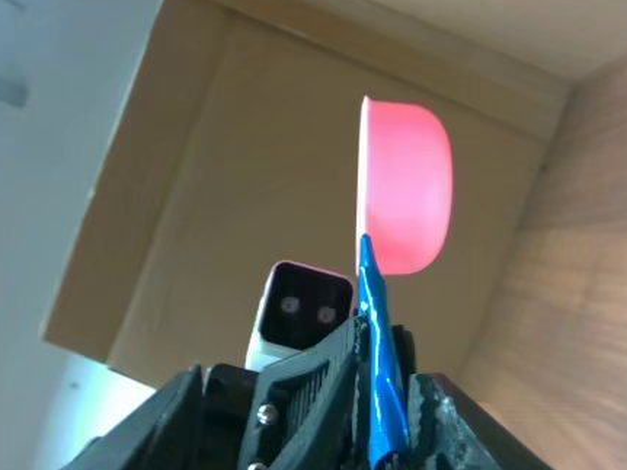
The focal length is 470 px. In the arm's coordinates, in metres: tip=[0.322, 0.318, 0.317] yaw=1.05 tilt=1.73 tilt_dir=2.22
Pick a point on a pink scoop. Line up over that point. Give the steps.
Pink scoop: at (409, 169)
Where the gripper would land: (397, 428)
Offset right in the image ≈ 0.060 m
Offset up in the image ≈ 0.062 m
Image right, in the arm's axes = (cos(yaw), sin(yaw)) = (cos(1.05), sin(1.05)) = (0.498, 0.867)
Image up, in the arm's axes = (-sin(yaw), cos(yaw)) = (-0.867, 0.498)
Move = offset right × image right + offset up × image up = 0.060 × (0.498, 0.867) + 0.062 × (-0.867, 0.498) = (-0.024, 0.083) m
New position = tip + move = (0.322, 0.318) + (-0.024, 0.083) = (0.298, 0.401) m
Length of the move = √((-0.024)² + 0.083²) = 0.086 m
Lined up before moving (within 0.02 m)? 0.086 ≥ 0.02, so no
